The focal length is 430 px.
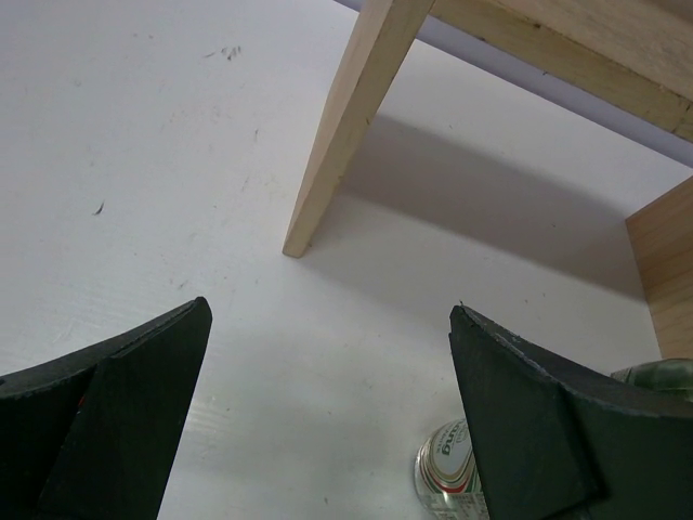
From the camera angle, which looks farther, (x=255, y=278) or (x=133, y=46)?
(x=133, y=46)

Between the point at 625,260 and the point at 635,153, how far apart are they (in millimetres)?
222

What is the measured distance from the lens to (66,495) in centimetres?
7.6

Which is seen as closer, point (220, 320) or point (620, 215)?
point (220, 320)

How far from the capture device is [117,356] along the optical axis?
0.09m

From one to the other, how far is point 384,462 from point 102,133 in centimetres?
31.1

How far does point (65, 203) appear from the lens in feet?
0.93

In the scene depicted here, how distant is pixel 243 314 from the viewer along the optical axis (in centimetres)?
28.9

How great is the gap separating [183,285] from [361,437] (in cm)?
15.5

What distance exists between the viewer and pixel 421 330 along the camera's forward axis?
33.1 cm

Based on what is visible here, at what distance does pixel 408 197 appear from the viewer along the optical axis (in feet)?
1.30

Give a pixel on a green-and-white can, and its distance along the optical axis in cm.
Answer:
[446, 471], 23.8 cm

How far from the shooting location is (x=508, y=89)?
21.78 inches

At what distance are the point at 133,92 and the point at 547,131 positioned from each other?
473 millimetres

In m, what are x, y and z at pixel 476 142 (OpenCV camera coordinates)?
(0.148, -0.135, 0.473)

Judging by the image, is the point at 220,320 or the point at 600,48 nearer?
the point at 600,48

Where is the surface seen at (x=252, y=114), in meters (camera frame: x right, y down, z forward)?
(-0.082, -0.133, 0.377)

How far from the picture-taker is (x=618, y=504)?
0.06 m
